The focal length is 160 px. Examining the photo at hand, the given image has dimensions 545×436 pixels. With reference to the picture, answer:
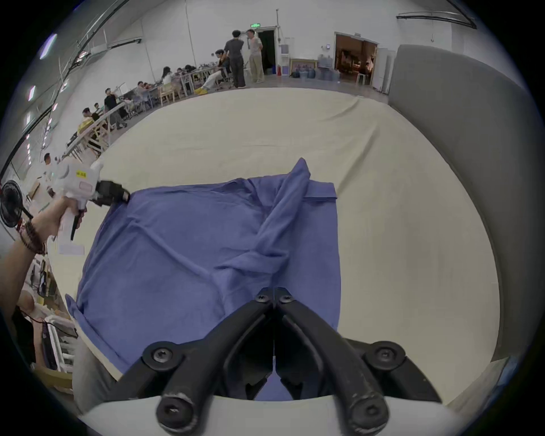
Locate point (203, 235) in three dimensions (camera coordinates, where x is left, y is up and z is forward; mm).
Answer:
(105, -27, 232)

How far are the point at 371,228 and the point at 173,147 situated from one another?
592 millimetres

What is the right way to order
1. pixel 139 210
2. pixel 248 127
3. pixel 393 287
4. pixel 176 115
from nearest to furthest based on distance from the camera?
pixel 393 287, pixel 139 210, pixel 248 127, pixel 176 115

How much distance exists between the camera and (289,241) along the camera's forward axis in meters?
0.224

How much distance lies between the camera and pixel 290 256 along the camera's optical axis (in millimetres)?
212

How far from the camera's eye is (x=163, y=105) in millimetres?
3523

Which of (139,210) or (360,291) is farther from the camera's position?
(139,210)

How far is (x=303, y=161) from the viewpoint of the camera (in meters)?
0.298

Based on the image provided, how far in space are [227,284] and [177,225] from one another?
0.480 ft

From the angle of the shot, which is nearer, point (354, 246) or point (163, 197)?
point (354, 246)

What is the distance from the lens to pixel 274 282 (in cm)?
19.6

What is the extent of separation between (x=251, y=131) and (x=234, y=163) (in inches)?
6.64

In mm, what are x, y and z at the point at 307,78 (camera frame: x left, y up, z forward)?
(-1213, 4811, 4118)

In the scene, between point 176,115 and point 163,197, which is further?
point 176,115

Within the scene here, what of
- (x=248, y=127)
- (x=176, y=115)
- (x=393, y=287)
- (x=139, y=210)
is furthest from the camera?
(x=176, y=115)

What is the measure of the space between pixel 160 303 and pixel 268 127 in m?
0.510

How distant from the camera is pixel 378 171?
0.313m

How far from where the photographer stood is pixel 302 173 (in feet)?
0.908

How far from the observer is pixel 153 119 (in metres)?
0.795

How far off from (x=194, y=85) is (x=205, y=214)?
5896mm

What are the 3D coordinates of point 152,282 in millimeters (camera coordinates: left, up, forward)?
(187, -100, 193)

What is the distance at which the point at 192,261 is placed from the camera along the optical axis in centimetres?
21.1

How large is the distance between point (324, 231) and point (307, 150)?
227mm
